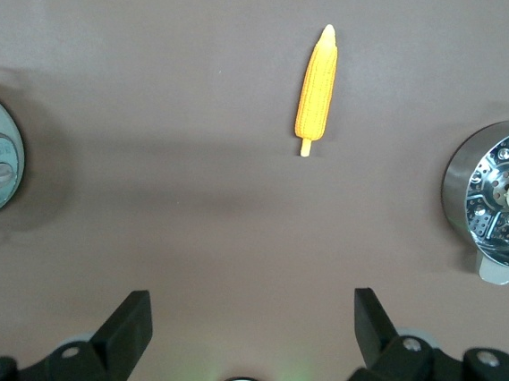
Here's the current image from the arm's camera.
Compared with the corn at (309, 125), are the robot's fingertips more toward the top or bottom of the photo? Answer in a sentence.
The robot's fingertips are closer to the bottom edge than the corn at (309, 125).
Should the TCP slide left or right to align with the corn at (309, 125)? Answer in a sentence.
With the gripper as reference, the corn sits to the right.
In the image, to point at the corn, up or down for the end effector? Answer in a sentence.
To point straight at the corn, the robot's hand shifts in its camera picture up.
